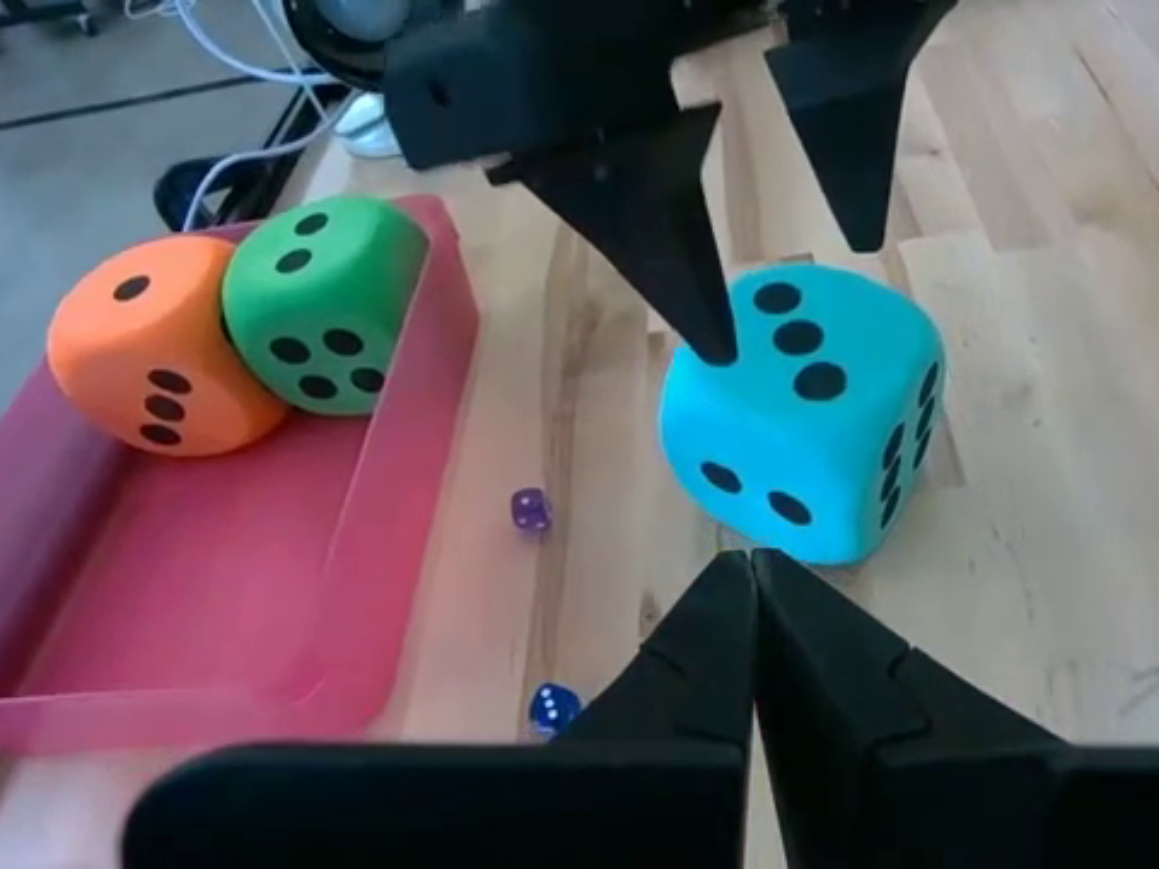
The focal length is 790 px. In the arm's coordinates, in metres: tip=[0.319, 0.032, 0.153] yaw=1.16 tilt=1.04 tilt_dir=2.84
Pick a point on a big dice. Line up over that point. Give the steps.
Big dice: at (795, 426)
Going straight down, the gripper lands at: (817, 846)
Error right in the picture ≈ 0.008 m (measured in the arm's xy plane; from this camera angle, the point appears left of the landing spot)
Error up in the picture ≈ 0.101 m
Picture right, in the arm's axes = (cos(yaw), sin(yaw)) = (cos(1.16), sin(1.16)) = (0.399, 0.917)
Picture up, in the arm's axes = (-sin(yaw), cos(yaw)) = (-0.917, 0.399)
Move = error right × picture right + error up × picture up = 0.008 × (0.399, 0.917) + 0.101 × (-0.917, 0.399) = (-0.089, 0.048) m
Goal = tip + move = (0.319, 0.032) + (-0.089, 0.048) = (0.230, 0.080) m
Length of the move = √((-0.089)² + 0.048²) = 0.101 m
Lined up before moving (within 0.02 m)? 0.101 ≥ 0.02, so no
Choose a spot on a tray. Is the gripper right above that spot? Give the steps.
Tray: at (155, 602)
Going straight down, the gripper lands at: (817, 846)
Error right in the picture ≈ -0.277 m
Error up in the picture ≈ 0.107 m
Picture right, in the arm's axes = (cos(yaw), sin(yaw)) = (cos(1.16), sin(1.16)) = (0.399, 0.917)
Picture up, in the arm's axes = (-sin(yaw), cos(yaw)) = (-0.917, 0.399)
Move = error right × picture right + error up × picture up = -0.277 × (0.399, 0.917) + 0.107 × (-0.917, 0.399) = (-0.209, -0.211) m
Goal = tip + move = (0.319, 0.032) + (-0.209, -0.211) = (0.110, -0.179) m
Length of the move = √((-0.209)² + (-0.211)²) = 0.297 m
Lined up (within 0.02 m)? 0.297 ≥ 0.02, so no
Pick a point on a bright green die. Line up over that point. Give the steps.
Bright green die: at (327, 261)
Going straight down, the gripper lands at: (817, 846)
Error right in the picture ≈ -0.182 m
Error up in the picture ≈ 0.221 m
Picture right, in the arm's axes = (cos(yaw), sin(yaw)) = (cos(1.16), sin(1.16)) = (0.399, 0.917)
Picture up, in the arm's axes = (-sin(yaw), cos(yaw)) = (-0.917, 0.399)
Move = error right × picture right + error up × picture up = -0.182 × (0.399, 0.917) + 0.221 × (-0.917, 0.399) = (-0.275, -0.079) m
Goal = tip + move = (0.319, 0.032) + (-0.275, -0.079) = (0.044, -0.047) m
Length of the move = √((-0.275)² + (-0.079)²) = 0.286 m
Lined up before moving (within 0.02 m)? 0.286 ≥ 0.02, so no
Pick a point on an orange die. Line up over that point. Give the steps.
Orange die: at (150, 372)
Going straight down, the gripper lands at: (817, 846)
Error right in the picture ≈ -0.269 m
Error up in the picture ≈ 0.187 m
Picture right, in the arm's axes = (cos(yaw), sin(yaw)) = (cos(1.16), sin(1.16)) = (0.399, 0.917)
Picture up, in the arm's axes = (-sin(yaw), cos(yaw)) = (-0.917, 0.399)
Move = error right × picture right + error up × picture up = -0.269 × (0.399, 0.917) + 0.187 × (-0.917, 0.399) = (-0.279, -0.172) m
Goal = tip + move = (0.319, 0.032) + (-0.279, -0.172) = (0.040, -0.140) m
Length of the move = √((-0.279)² + (-0.172)²) = 0.328 m
Lined up before moving (within 0.02 m)? 0.328 ≥ 0.02, so no
